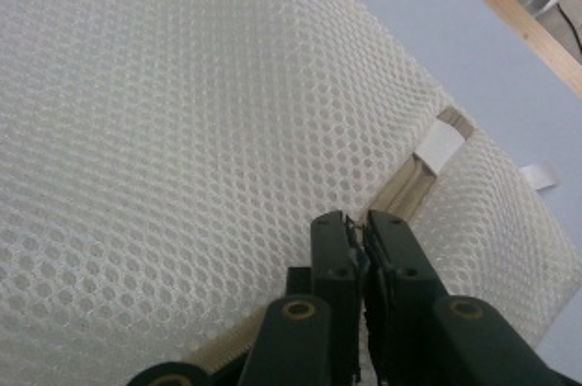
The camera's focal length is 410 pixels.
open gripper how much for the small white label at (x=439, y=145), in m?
0.012 metres
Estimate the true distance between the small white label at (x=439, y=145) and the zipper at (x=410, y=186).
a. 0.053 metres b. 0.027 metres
b
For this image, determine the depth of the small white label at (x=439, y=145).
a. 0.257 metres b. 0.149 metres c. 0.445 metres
b
